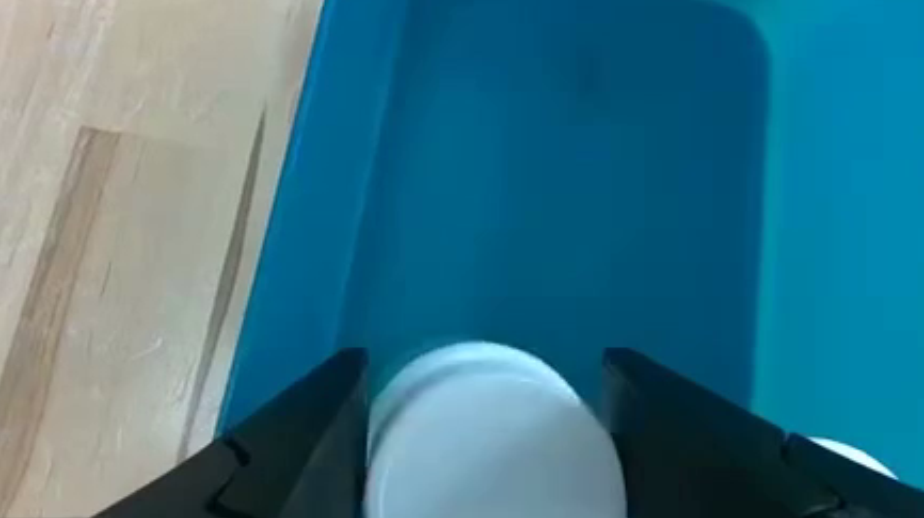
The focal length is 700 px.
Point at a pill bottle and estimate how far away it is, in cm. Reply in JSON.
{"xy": [496, 489], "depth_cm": 8.0}
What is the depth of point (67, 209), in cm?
17.0
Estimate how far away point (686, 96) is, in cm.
19.4
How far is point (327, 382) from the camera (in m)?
0.090
